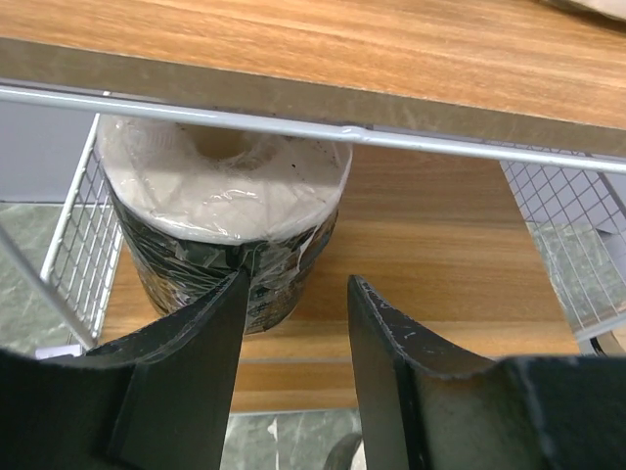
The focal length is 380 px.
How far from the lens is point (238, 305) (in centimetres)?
13.5

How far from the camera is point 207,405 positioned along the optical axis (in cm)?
9.7

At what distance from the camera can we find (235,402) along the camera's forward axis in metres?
0.410

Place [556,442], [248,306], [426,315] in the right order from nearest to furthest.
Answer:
[556,442], [248,306], [426,315]

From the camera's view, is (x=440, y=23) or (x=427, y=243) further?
(x=427, y=243)

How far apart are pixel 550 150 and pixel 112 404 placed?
0.109 m

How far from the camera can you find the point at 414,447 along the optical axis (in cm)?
6.2

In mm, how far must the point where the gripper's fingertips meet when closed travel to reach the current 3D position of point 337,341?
84

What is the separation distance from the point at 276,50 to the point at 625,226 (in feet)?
2.741

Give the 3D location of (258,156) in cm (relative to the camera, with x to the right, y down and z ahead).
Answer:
(-1.9, -2.9, 13.9)

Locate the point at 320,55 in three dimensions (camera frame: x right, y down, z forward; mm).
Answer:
(2, -38, 80)

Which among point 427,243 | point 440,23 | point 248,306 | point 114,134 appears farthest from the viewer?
point 427,243

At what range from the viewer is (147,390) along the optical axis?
0.203 feet

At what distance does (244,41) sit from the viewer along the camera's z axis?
7.7cm

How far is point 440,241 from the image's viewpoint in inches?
10.71

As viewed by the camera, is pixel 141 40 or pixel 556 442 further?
pixel 141 40

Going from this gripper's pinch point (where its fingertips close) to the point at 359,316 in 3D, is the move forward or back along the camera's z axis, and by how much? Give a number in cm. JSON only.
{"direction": "back", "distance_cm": 3.9}

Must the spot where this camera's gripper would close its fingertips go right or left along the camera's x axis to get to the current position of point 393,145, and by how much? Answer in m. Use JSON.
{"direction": "right", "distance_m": 0.025}

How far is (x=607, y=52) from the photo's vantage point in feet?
0.370

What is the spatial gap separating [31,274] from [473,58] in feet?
0.503

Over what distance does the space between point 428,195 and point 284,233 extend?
0.649 feet

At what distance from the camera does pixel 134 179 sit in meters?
0.124

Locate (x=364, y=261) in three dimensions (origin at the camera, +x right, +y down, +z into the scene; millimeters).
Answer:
(34, 16, 251)

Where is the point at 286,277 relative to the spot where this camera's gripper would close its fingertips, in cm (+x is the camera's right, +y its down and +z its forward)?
(-0.4, -0.2, 0.6)

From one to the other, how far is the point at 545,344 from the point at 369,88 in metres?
0.237

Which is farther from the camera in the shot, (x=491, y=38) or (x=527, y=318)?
(x=527, y=318)

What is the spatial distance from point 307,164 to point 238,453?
365mm
